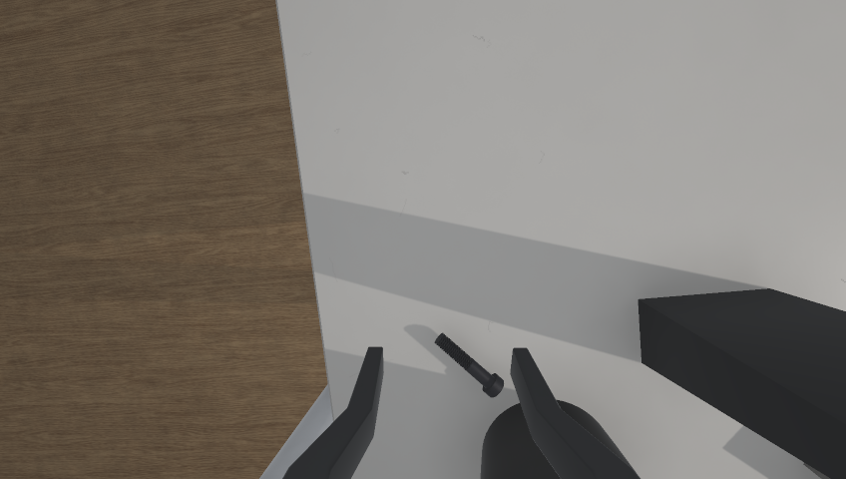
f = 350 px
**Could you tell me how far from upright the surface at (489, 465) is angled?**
5°

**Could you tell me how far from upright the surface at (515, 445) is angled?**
4°

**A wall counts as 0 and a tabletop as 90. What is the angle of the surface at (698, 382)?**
0°

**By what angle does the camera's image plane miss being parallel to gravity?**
80°

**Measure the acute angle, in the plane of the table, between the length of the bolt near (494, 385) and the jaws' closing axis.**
40°

